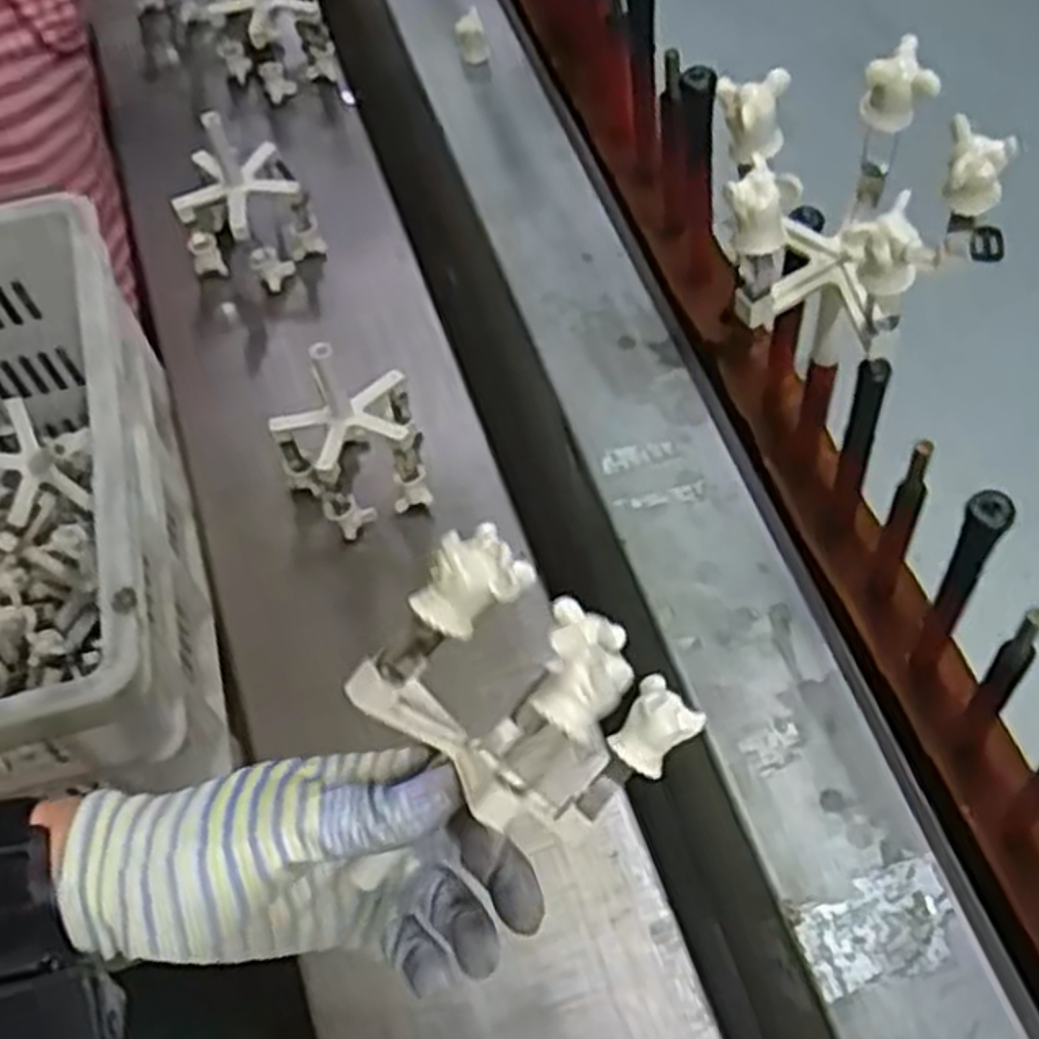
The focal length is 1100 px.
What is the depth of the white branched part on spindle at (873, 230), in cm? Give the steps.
Edges: (881, 55), (879, 356)
Real size ~ 14.0 cm
Size in the image = sqrt((881 - 879)**2 + (356 - 55)**2) = 301 px
Distance = focal length * real size / size in the image = 1100 * 14.0 / 301 = 51.2 cm
